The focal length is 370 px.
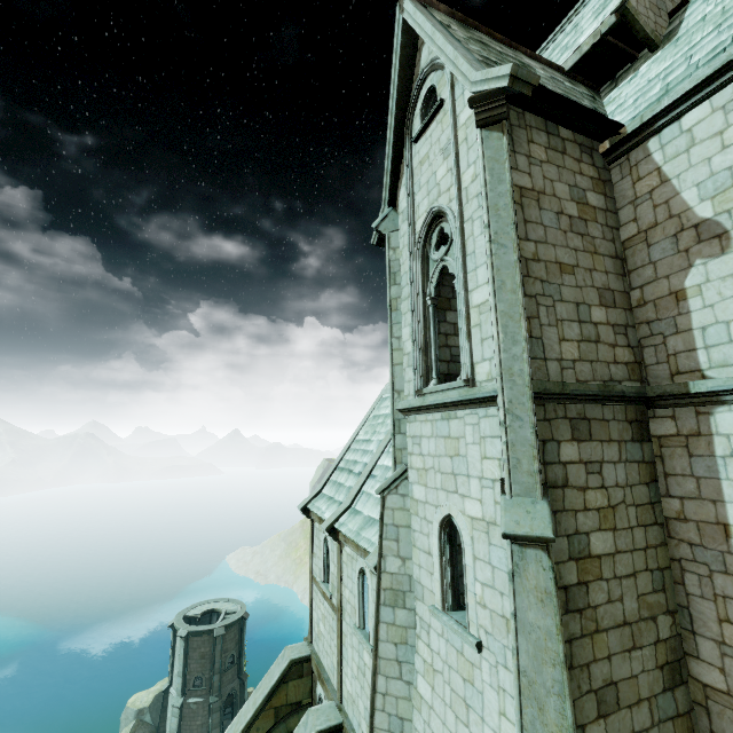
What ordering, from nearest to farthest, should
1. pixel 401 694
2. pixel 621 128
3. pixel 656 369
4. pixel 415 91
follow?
pixel 656 369 → pixel 621 128 → pixel 401 694 → pixel 415 91

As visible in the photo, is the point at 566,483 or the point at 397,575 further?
the point at 397,575

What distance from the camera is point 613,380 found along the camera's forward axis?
260 inches

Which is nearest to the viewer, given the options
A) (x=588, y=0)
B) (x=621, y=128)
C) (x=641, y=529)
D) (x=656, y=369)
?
(x=641, y=529)

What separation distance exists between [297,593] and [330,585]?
75.4 m

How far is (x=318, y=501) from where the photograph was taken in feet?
53.0

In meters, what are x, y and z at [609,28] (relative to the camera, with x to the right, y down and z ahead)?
(6.74, -9.38, 10.16)

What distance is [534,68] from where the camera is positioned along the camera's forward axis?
33.2 ft

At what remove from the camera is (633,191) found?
7352 mm

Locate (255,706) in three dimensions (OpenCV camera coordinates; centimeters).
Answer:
(-430, 1322, 1427)

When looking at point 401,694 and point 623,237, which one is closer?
point 623,237

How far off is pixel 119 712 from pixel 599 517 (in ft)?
263

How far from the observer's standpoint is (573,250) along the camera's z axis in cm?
687

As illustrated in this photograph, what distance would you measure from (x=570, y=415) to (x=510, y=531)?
7.48 feet

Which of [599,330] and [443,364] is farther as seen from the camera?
[443,364]

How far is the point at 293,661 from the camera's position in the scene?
14.9 m

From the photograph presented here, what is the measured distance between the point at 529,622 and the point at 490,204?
6.43 metres

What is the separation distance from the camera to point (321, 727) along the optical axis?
11.4m

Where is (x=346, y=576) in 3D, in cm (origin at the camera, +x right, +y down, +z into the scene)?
(-69, 724, 1262)

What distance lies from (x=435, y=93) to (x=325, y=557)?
1619 centimetres

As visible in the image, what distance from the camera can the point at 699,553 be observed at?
6055mm

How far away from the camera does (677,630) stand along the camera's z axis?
20.3ft

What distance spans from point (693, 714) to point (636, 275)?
7543 mm
